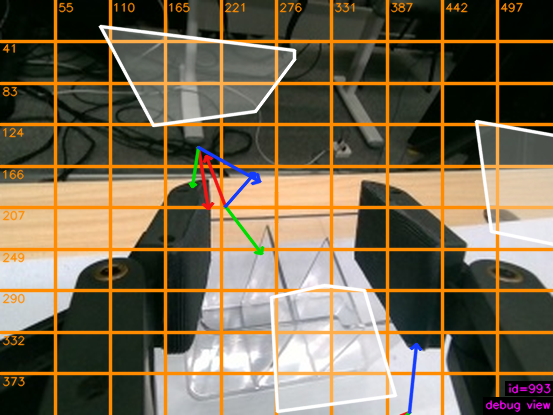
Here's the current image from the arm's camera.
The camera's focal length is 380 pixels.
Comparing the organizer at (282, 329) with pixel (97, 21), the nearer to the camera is the organizer at (282, 329).
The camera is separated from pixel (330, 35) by 1.50 metres.
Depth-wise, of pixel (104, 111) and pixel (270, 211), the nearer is pixel (270, 211).
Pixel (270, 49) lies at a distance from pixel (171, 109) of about 0.75 metres.
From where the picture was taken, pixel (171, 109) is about 1.43 metres away.
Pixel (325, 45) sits 2.06 metres from the camera.
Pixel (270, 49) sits 1.92 metres from the camera.
